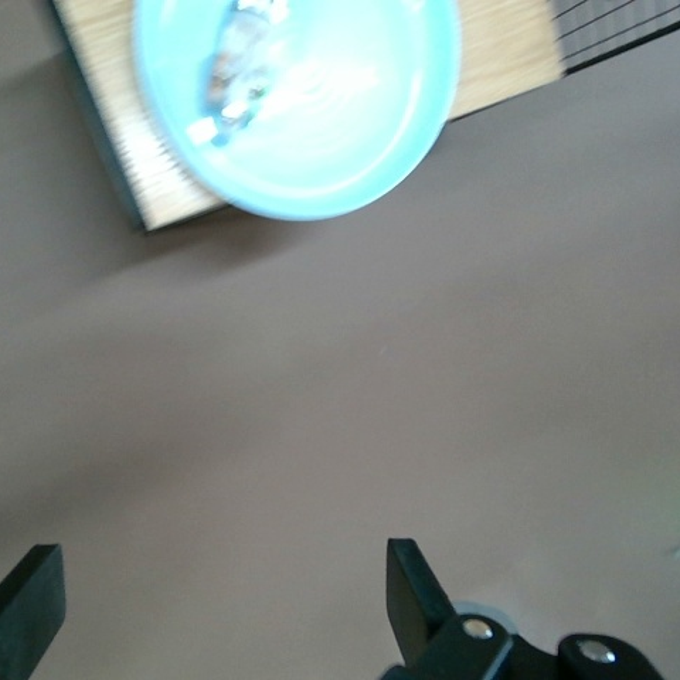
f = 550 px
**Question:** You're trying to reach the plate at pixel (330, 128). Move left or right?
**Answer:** right

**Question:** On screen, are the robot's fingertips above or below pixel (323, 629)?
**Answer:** above

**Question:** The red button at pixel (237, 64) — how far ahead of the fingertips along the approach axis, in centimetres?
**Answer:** 13.5

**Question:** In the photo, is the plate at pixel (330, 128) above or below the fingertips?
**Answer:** above

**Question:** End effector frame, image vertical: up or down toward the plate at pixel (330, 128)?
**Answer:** up

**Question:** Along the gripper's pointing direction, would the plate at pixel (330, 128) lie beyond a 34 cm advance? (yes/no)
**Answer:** no

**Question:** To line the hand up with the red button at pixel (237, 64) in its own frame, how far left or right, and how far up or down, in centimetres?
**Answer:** 0.3 to the left; 19.6 up

